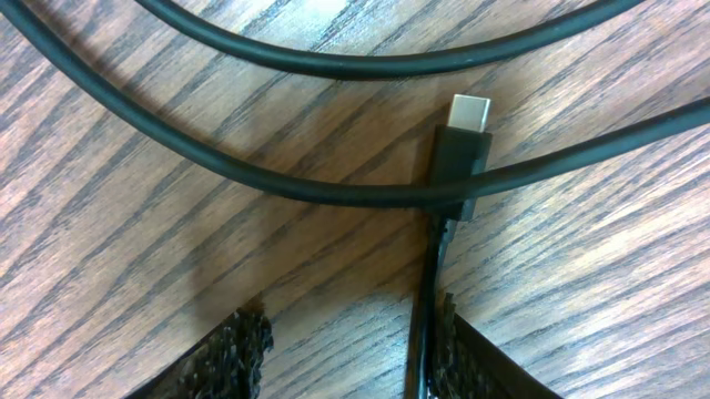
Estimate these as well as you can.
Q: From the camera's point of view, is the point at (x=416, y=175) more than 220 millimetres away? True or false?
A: False
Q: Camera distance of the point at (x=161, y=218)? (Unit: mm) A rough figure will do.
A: About 92 millimetres
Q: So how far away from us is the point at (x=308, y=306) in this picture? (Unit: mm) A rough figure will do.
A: About 98 millimetres
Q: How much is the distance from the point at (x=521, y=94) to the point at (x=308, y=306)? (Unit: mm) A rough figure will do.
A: About 76 millimetres
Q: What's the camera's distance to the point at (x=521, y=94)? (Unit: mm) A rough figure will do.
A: About 84 millimetres
